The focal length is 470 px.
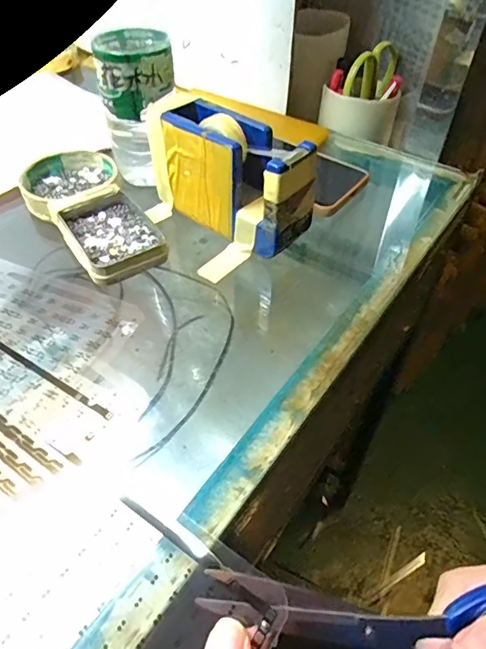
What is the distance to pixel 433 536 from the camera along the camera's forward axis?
3.027 ft

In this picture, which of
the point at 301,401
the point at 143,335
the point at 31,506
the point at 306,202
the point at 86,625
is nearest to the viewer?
the point at 86,625

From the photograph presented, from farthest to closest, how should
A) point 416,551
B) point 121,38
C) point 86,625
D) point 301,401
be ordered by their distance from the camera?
point 416,551, point 121,38, point 301,401, point 86,625

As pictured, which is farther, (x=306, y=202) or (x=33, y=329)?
(x=306, y=202)

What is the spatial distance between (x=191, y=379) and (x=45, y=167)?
23.9cm

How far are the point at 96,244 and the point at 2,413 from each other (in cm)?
15.1

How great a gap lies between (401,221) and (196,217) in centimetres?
26.3

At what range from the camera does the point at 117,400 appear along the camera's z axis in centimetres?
27.2

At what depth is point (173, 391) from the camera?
1.533 feet

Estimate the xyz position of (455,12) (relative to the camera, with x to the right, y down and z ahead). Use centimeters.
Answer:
(16.7, -24.5, 37.3)

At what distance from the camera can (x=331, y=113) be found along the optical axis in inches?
19.49

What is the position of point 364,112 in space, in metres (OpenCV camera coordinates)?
(0.122, -0.213, 0.477)

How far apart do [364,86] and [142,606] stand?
0.491 m

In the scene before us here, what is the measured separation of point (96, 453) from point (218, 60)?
0.449 metres

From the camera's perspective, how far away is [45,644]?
7.59 inches

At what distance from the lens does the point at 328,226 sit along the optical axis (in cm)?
60.3

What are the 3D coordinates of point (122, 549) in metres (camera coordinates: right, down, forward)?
(-0.056, 0.104, 0.218)

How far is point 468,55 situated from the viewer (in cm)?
39.0

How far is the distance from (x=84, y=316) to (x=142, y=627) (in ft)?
0.619

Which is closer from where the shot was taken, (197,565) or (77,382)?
(197,565)

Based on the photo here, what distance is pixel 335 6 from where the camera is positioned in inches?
20.52

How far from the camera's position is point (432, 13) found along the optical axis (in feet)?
1.426
